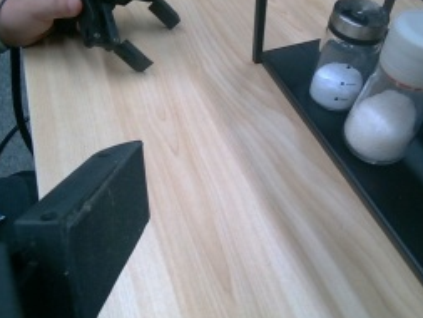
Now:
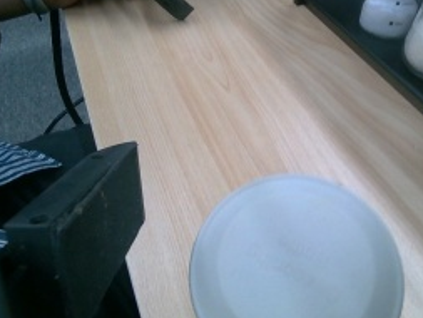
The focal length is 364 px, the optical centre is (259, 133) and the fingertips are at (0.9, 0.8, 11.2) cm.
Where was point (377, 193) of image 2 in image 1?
[301, 275]
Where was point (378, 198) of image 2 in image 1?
[302, 280]
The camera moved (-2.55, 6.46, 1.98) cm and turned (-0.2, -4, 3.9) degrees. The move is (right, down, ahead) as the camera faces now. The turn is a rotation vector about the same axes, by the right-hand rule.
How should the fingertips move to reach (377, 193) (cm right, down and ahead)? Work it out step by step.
In image 1: (301, 275)
Lens distortion: small
With the camera's turn undone = (301, 275) rotated by (0.2, 4, -3.9) degrees = (337, 271)
Disparity in y = 271 - 193 = 78 px
Pixels from centre = 271 - 133 = 138 px
Depth = (focal length * move down - pixels from centre * move ahead) / disparity = (364 * 6.46 - 138 * 1.98) / 78 = (2351.44 - 273.24) / 78 = 2078.2 / 78 = 26.6 cm
Right of the camera = (x - centre x) * depth / focal length = (377 - 259) * 26.6 / 364 = 8.6 cm
Down from the camera = (y - centre y) * depth / focal length = (193 - 133) * 26.6 / 364 = 4.4 cm
From the fingertips = (right, down, depth) - fingertips = (8.6, 4.4, 26.6) - (0.9, 0.8, 11.2) = (7.7, 3.6, 15.4) cm
Between the fingers? no
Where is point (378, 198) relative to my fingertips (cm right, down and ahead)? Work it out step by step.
In image 1: (302, 280)
Lens distortion: small
With the camera's turn undone = (302, 280) rotated by (0.2, 4, -3.9) degrees = (338, 276)
Disparity in y = 276 - 198 = 78 px
Pixels from centre = 276 - 133 = 143 px
Depth = (focal length * move down - pixels from centre * move ahead) / disparity = (364 * 6.46 - 143 * 1.98) / 78 = (2351.44 - 283.14) / 78 = 2068.3 / 78 = 26.5 cm
Right of the camera = (x - centre x) * depth / focal length = (378 - 259) * 26.5 / 364 = 8.7 cm
Down from the camera = (y - centre y) * depth / focal length = (198 - 133) * 26.5 / 364 = 4.7 cm
From the fingertips = (right, down, depth) - fingertips = (8.7, 4.7, 26.5) - (0.9, 0.8, 11.2) = (7.8, 3.9, 15.3) cm
Between the fingers? no
